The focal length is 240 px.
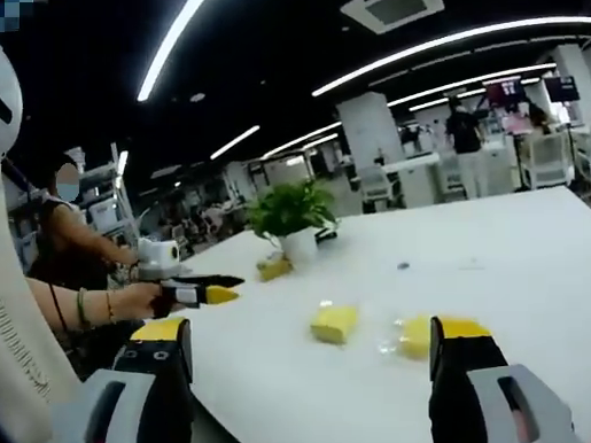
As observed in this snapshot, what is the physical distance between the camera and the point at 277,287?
82.1 centimetres

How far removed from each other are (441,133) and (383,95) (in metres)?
1.791

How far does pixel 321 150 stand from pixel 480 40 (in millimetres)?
4750

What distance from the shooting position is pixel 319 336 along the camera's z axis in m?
0.475

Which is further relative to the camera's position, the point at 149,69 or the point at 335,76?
the point at 335,76

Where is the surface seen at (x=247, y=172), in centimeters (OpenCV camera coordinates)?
(-125.4, -125.5, 612.1)

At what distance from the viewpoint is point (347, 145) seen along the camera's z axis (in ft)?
19.357

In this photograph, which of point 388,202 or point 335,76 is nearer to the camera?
point 388,202

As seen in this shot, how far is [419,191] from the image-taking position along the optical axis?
9.813 feet

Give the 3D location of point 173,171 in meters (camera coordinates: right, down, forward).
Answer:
(-3.149, -1.260, 5.618)

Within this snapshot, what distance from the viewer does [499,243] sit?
0.504 m

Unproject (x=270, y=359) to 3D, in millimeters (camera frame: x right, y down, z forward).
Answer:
(-58, 298, 461)

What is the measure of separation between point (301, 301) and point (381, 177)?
10.201ft

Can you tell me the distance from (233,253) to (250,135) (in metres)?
5.023

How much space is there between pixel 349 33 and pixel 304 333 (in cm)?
374.6

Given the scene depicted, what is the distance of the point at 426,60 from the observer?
3.880 meters

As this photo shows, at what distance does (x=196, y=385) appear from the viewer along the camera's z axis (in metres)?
0.418

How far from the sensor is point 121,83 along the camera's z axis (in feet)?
6.643

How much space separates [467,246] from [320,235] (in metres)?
0.717

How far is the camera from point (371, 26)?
6.630 ft

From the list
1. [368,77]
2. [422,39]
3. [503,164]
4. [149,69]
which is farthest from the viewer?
[368,77]

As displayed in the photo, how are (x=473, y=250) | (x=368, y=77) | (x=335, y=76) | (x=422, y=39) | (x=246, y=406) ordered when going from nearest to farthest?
(x=246, y=406)
(x=473, y=250)
(x=422, y=39)
(x=335, y=76)
(x=368, y=77)

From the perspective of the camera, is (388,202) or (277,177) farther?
(277,177)
